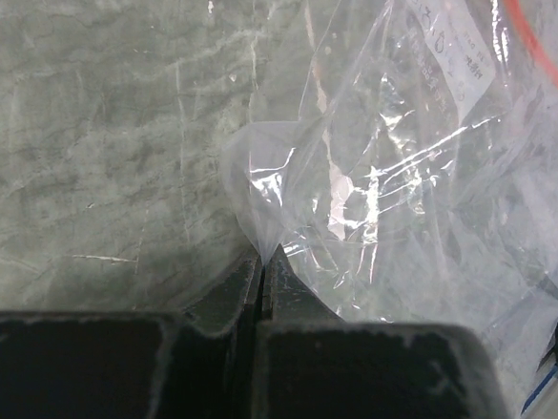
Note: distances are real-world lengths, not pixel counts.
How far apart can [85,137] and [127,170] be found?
0.016 metres

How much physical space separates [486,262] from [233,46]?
22.7 centimetres

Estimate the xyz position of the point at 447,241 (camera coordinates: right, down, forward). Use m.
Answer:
(0.107, 0.020, 0.234)

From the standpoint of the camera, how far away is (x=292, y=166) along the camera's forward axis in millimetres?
163

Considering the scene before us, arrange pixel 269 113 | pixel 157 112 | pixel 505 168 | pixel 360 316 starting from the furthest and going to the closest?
pixel 505 168 > pixel 360 316 > pixel 269 113 > pixel 157 112

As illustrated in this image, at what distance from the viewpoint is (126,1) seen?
0.395 ft

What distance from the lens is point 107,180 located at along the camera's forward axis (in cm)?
11.9

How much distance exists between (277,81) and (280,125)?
0.018 m

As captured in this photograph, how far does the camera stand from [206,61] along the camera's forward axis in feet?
0.451

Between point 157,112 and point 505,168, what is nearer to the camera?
point 157,112

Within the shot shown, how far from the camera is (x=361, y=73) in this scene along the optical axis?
0.185m

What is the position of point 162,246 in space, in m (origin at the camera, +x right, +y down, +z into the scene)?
(-0.040, 0.013, 0.131)

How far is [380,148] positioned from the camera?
0.193 metres

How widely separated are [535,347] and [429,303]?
0.170 m

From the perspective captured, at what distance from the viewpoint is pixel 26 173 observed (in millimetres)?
107

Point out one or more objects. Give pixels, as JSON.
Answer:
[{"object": "film", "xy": [408, 185]}]

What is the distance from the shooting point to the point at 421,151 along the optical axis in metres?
0.213

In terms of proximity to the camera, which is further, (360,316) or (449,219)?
(449,219)
